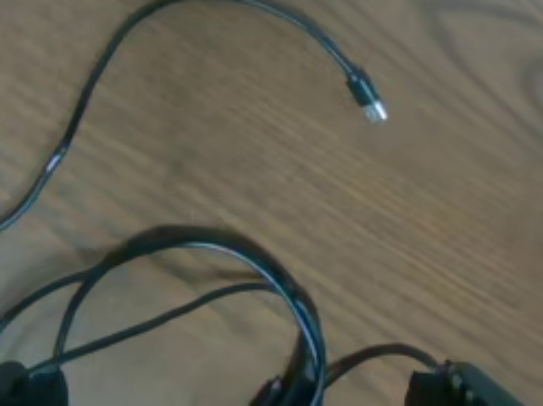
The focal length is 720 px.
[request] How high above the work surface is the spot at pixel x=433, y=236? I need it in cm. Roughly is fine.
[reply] 0
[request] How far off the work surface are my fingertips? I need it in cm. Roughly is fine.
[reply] 30
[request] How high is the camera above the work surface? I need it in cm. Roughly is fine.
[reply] 40
